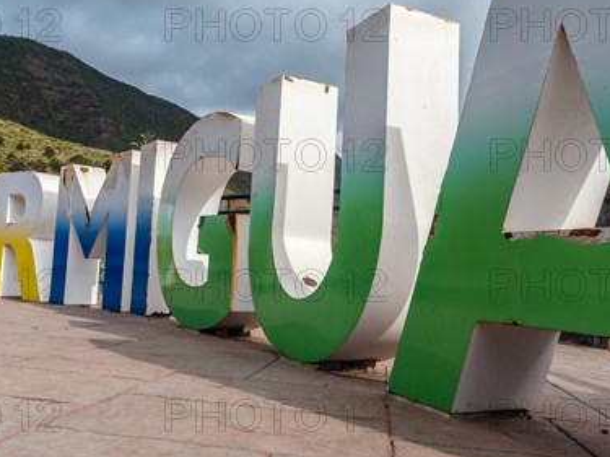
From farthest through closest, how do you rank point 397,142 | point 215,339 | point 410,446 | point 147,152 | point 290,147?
1. point 147,152
2. point 215,339
3. point 290,147
4. point 397,142
5. point 410,446

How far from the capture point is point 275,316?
583 centimetres

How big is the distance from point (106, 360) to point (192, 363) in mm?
674

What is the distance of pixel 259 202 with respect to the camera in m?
6.22

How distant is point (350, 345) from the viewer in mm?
4975

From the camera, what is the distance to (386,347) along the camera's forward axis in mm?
5136

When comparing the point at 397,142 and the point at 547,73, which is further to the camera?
the point at 397,142

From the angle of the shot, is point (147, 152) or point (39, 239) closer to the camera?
point (147, 152)

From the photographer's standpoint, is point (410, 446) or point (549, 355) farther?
point (549, 355)

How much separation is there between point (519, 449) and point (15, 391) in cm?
278

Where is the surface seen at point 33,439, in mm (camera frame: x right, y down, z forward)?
(-1137, 884, 2738)

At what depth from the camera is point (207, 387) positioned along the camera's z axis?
424 centimetres

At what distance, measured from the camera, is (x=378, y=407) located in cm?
404

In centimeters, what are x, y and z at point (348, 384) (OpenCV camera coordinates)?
(33, 117, 482)

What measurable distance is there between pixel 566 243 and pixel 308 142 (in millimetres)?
3399

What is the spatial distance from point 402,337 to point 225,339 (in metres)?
3.44

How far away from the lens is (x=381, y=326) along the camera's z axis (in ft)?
15.9

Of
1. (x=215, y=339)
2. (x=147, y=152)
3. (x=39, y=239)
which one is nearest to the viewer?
(x=215, y=339)

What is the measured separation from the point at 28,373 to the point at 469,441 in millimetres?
2866

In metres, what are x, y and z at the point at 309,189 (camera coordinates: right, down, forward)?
(0.05, -0.37, 6.01)

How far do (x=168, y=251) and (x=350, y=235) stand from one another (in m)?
4.11

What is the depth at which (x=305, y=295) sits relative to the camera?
559 centimetres

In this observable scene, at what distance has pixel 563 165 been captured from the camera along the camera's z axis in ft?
11.8
